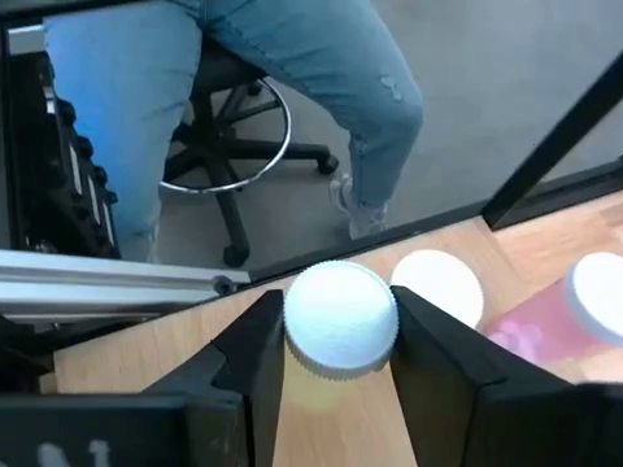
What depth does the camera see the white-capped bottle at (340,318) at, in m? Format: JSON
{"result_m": 0.093}
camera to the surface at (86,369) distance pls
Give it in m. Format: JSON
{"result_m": 0.151}
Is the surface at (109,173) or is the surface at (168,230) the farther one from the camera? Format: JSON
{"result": "surface at (168,230)"}
